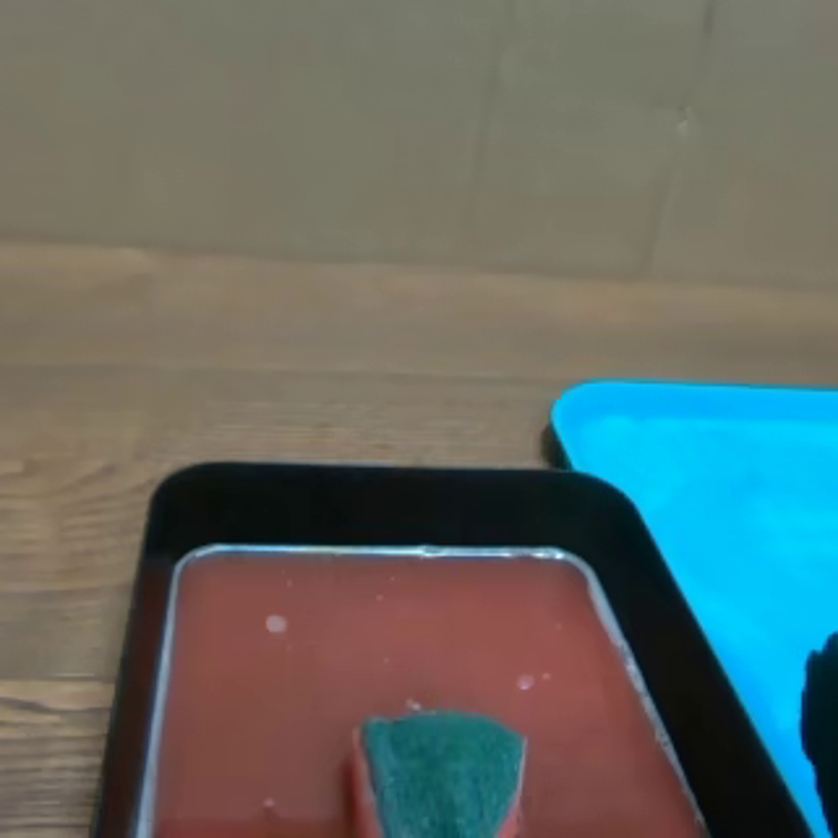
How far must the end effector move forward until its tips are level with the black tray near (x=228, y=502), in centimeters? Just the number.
20.6
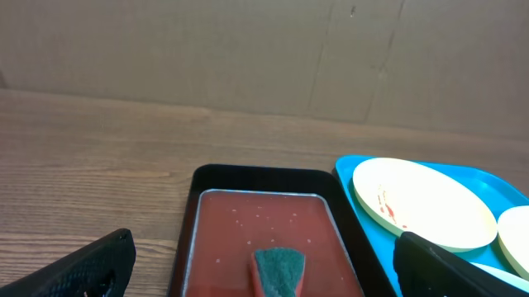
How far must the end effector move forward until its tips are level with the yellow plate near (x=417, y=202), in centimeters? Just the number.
25.1
